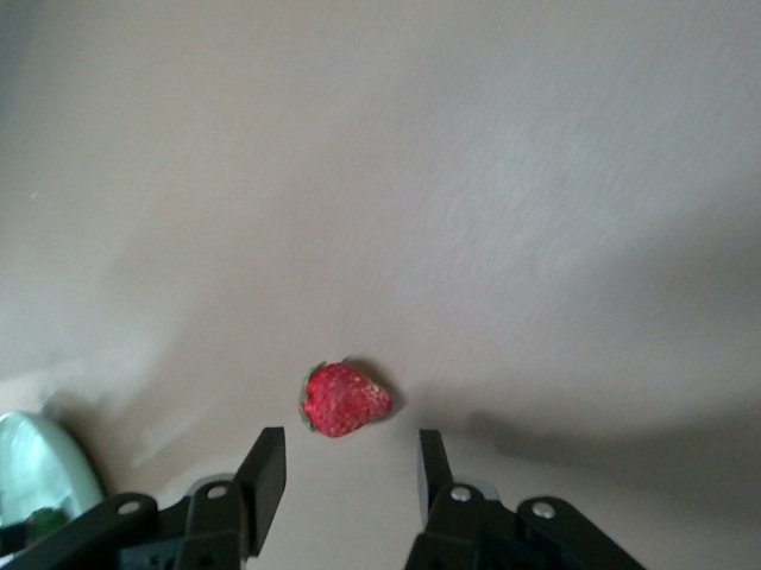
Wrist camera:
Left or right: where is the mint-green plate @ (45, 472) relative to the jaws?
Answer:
Left.
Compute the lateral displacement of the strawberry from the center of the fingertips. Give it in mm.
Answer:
Left 7 mm.
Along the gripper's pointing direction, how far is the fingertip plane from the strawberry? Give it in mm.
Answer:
25 mm.
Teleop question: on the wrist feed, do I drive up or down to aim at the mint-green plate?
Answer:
Down.
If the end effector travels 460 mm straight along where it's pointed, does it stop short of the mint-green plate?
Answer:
No.
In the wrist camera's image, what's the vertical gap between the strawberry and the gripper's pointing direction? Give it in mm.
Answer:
Up 10 mm.
